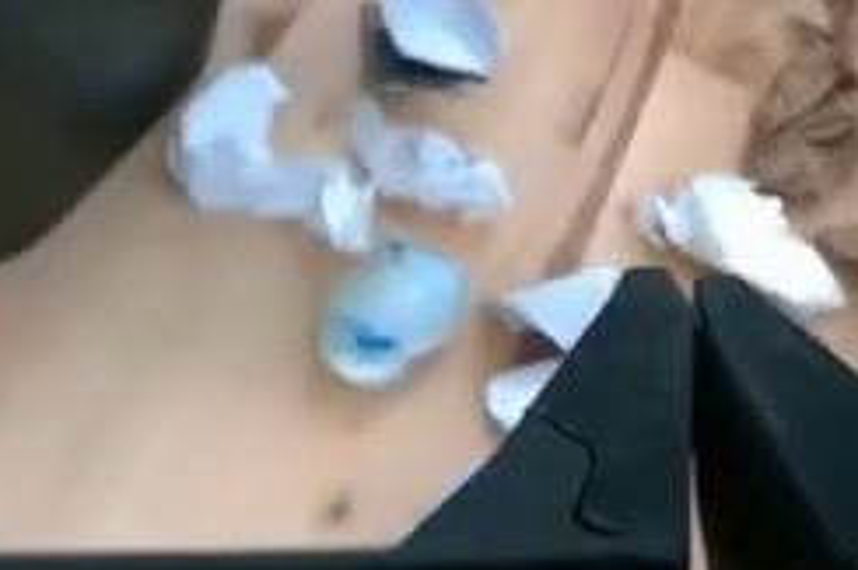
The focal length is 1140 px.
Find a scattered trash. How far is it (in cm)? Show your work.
Position in the image: (709, 218)
Opposite edges: (665, 194), (834, 278)
Apparent size = sqrt((834 - 665)^2 + (278 - 194)^2) = 189 px
Real size ≈ 6.7 cm
Distance from the camera = focal length * real size / apparent size = 1140 * 6.7 / 189 = 40.4 cm
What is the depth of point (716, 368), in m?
0.085
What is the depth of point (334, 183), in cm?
35.0
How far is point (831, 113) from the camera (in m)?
0.442
